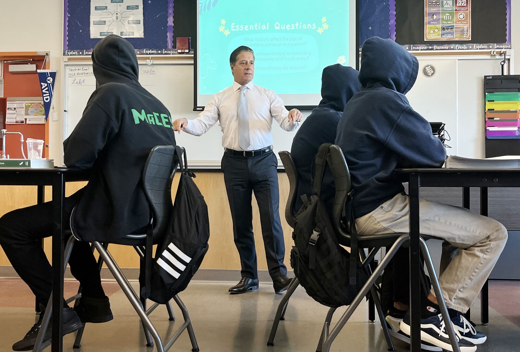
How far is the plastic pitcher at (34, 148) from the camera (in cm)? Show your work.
Edge pixels: (34, 138), (34, 159)
Physical size ≈ 9.5 cm
Apparent size = 159 − 138 = 21 px
Focal length ≈ 440 px
Depth = focal length × physical size / apparent size = 440 × 9.5 / 21 = 199.0 cm
